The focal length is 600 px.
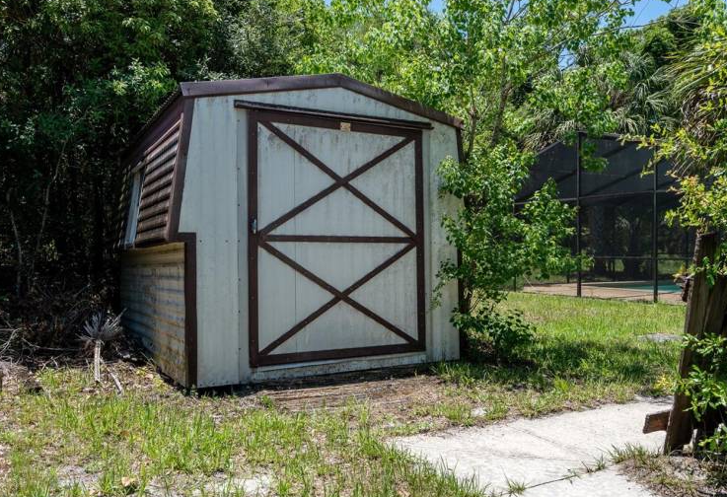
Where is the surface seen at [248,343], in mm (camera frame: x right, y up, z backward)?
(-1057, -872, -5437)

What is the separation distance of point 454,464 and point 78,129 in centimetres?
685

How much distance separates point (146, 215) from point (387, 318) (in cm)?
277

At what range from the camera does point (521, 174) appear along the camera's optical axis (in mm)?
6246

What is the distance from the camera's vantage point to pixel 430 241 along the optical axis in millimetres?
6449

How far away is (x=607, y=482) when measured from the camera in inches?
126

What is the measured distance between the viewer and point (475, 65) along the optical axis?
674 cm

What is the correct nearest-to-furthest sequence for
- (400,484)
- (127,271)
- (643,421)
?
(400,484), (643,421), (127,271)

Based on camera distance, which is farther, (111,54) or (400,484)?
(111,54)

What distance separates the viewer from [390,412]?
4570 millimetres

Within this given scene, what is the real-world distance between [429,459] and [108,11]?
28.1 feet

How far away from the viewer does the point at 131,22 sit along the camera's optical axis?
29.9ft

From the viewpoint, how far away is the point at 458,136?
22.0ft

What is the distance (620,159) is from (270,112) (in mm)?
10270

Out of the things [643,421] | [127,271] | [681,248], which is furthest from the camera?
[681,248]

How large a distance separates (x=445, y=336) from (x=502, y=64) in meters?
3.13

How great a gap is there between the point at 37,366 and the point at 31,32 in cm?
532

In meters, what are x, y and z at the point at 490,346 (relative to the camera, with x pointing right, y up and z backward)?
(1.49, -1.15, -7.06)

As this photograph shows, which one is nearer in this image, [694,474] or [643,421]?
[694,474]

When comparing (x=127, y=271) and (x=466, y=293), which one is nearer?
(x=466, y=293)

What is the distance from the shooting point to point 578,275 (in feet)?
43.9

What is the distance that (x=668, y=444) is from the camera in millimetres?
3492

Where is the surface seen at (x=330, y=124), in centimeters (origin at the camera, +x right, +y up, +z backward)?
(-33, 123, -597)
